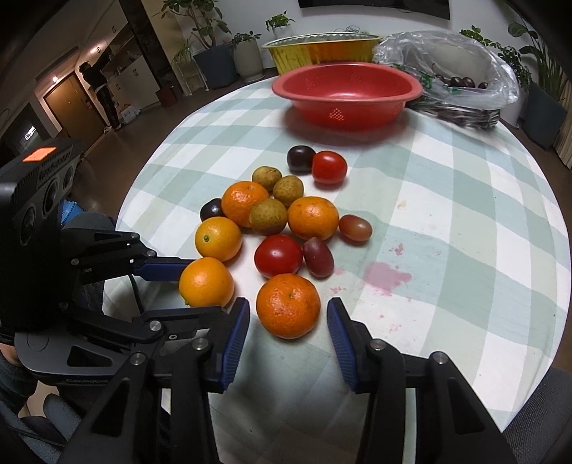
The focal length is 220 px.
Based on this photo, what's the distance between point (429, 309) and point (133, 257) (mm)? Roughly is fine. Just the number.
211
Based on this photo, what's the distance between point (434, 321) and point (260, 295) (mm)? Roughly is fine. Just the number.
116
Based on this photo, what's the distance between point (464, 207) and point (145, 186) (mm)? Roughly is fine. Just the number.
402
